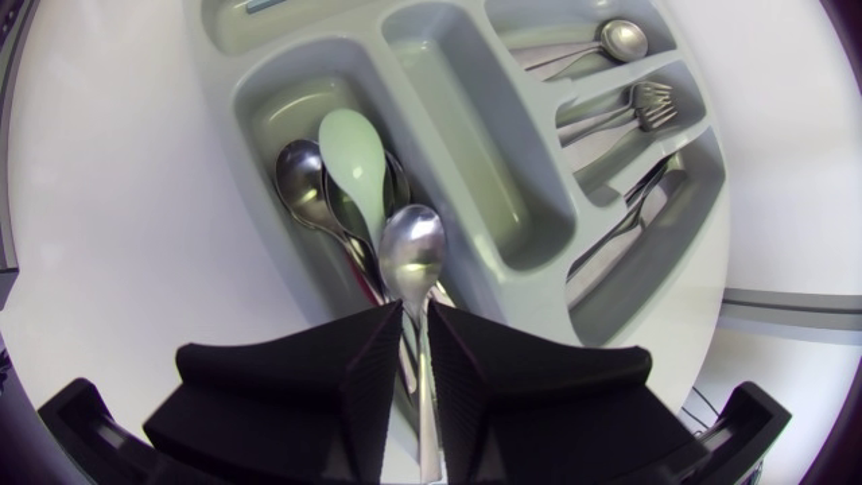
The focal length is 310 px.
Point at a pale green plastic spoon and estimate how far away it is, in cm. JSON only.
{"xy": [353, 154], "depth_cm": 11.2}
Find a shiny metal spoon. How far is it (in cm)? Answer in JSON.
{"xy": [412, 249], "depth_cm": 10.8}
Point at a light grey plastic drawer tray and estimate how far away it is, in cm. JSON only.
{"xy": [445, 121], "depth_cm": 14.2}
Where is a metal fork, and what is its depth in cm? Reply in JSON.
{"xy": [647, 104], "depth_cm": 19.8}
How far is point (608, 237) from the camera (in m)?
0.182
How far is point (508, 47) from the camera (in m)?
0.165
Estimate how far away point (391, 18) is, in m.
0.107
